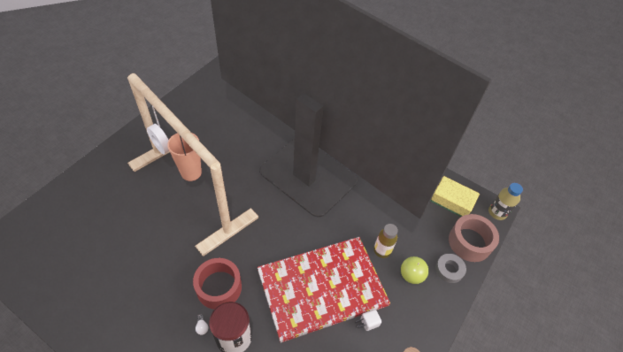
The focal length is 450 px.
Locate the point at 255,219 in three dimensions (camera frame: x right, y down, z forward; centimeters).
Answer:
(-13.7, 10.7, 107.9)

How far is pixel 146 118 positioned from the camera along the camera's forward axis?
41.91 inches

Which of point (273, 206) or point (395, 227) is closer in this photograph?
point (395, 227)

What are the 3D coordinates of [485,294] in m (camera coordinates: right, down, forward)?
(0.765, 0.524, 1.954)

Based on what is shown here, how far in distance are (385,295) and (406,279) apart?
0.200 feet

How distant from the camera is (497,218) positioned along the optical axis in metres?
1.12

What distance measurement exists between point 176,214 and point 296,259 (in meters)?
0.32

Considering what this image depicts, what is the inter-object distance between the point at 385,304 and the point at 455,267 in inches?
7.98

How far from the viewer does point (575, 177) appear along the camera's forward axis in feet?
7.80

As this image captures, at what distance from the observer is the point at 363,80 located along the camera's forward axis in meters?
0.81

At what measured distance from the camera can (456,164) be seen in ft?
7.82

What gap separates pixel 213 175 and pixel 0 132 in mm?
2072

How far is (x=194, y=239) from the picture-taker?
1043 millimetres

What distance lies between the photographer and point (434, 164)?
816 millimetres

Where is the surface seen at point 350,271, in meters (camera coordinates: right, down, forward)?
(0.089, 0.217, 1.001)

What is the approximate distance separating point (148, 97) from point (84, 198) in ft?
1.14

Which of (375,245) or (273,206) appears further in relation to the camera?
(273,206)

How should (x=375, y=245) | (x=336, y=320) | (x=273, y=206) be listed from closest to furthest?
(x=336, y=320) → (x=375, y=245) → (x=273, y=206)

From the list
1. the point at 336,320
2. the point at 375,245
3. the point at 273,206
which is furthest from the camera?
the point at 273,206

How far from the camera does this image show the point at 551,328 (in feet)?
6.18

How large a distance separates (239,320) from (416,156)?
17.77 inches

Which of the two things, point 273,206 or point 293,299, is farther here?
point 273,206

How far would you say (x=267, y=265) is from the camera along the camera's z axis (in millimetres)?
998
